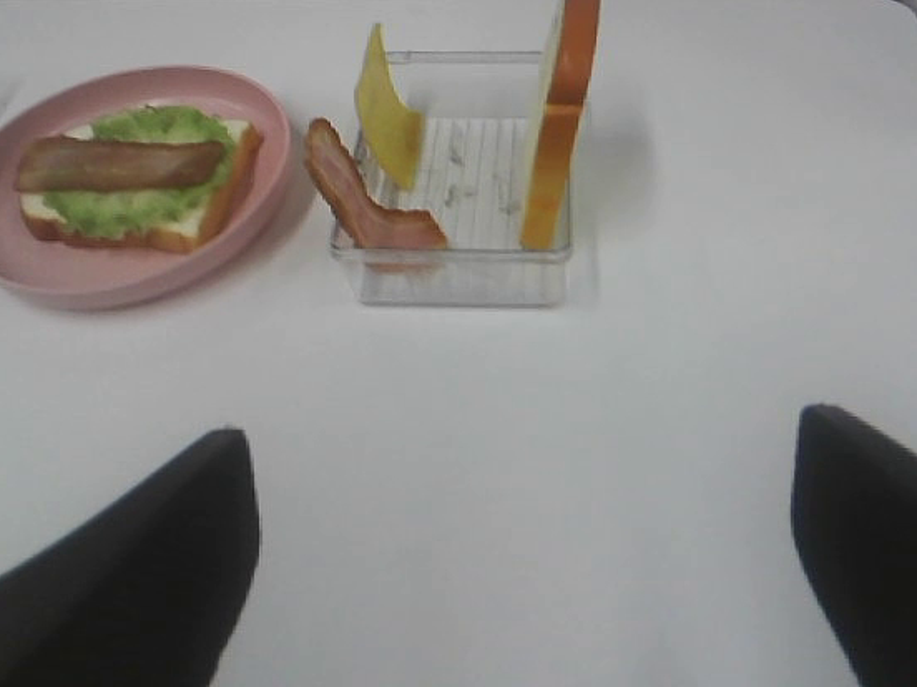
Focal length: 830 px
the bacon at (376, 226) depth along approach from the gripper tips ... 13.5 inches
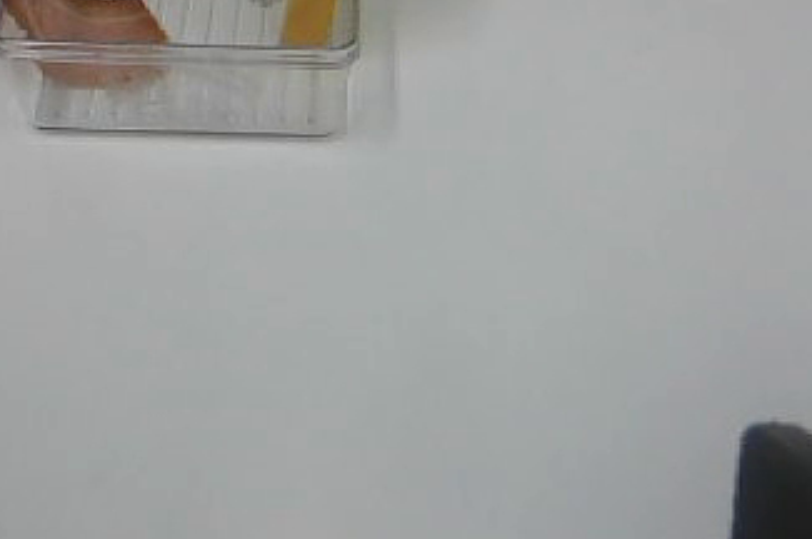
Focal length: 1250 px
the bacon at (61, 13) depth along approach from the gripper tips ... 14.0 inches
